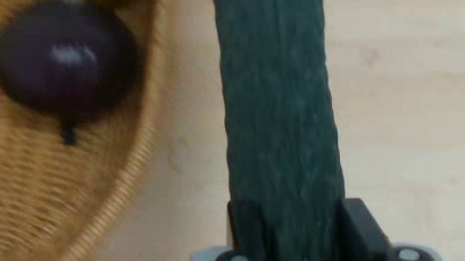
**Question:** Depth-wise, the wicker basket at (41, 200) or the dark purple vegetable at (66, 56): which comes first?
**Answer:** Of the two, the wicker basket at (41, 200) and the dark purple vegetable at (66, 56), the one nearest the camera is the dark purple vegetable.

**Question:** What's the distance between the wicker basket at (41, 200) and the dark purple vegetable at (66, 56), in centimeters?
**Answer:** The distance separating the wicker basket at (41, 200) and the dark purple vegetable at (66, 56) is roughly 9.9 cm.

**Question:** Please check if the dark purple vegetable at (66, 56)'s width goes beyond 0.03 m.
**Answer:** Yes.

